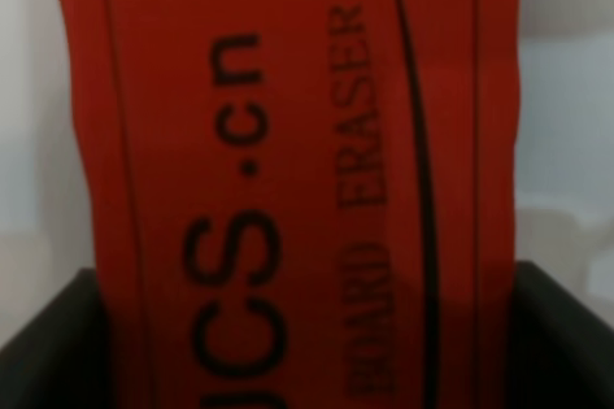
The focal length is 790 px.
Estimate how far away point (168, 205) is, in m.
0.09
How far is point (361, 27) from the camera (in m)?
0.09
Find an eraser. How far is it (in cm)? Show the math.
Location: (290, 143)
Endpoints: (82, 153), (513, 153)
Apparent span = 513 - 82 = 431 px
True span ≈ 5.1 cm
Distance = focal length × true span / apparent span = 790 × 5.1 / 431 = 9.3 cm
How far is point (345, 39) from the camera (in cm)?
9.0
